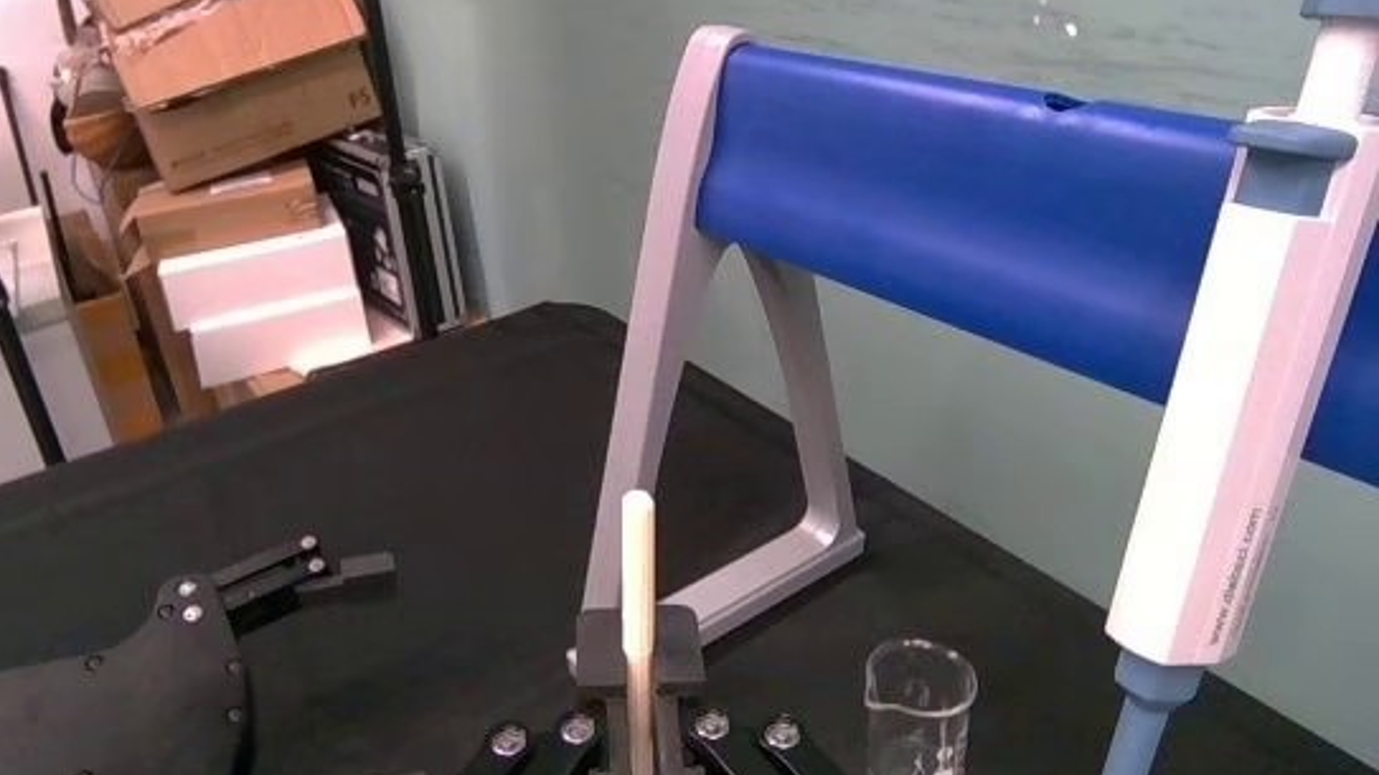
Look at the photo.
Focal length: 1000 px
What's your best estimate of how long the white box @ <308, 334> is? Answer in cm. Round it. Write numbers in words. twenty-nine centimetres
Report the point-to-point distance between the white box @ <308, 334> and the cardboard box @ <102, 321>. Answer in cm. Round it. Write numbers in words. sixty-five centimetres
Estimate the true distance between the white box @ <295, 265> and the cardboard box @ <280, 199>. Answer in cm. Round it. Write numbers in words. twelve centimetres
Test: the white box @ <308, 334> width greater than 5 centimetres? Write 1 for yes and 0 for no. 1
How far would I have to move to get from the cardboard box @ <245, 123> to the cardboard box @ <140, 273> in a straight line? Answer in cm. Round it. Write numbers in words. thirty-one centimetres
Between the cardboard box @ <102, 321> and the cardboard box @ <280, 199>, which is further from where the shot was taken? the cardboard box @ <102, 321>
